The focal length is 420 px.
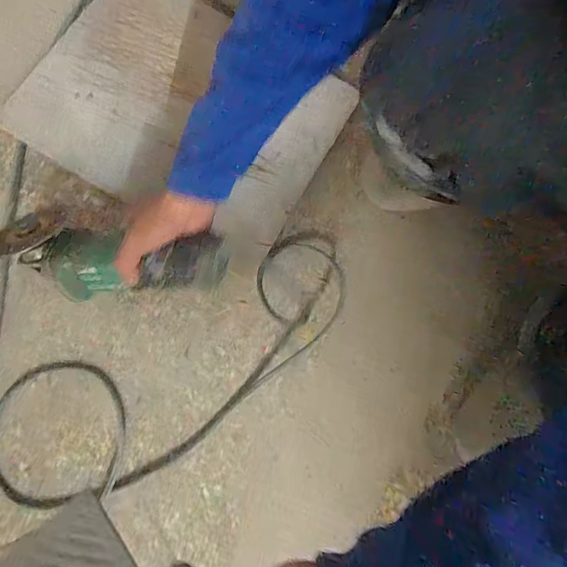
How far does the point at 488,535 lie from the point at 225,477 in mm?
305

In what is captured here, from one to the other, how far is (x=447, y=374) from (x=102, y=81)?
0.61m

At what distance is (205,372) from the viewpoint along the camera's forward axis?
1.773 feet

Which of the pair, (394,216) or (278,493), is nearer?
(278,493)

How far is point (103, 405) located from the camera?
514mm

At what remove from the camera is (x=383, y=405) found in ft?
1.90

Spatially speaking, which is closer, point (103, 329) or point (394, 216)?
point (103, 329)

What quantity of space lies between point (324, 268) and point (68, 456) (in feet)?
1.26

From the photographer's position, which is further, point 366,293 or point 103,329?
point 366,293

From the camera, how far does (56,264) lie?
1.441 feet

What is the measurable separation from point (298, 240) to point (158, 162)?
0.21 metres

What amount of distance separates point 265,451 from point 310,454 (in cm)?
5.4

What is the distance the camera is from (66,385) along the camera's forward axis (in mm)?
511

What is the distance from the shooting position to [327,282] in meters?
0.57

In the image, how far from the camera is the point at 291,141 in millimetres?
562

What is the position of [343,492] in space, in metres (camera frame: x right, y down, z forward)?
(0.064, 0.236, 0.549)

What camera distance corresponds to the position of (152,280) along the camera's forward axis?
421mm

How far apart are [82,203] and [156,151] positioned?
0.410 ft

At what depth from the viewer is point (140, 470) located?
51.6 centimetres

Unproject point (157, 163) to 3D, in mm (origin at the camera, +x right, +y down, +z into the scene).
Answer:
(-171, -162, 532)

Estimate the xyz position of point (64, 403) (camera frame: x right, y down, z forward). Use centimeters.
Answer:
(-26.7, 14.2, 50.8)
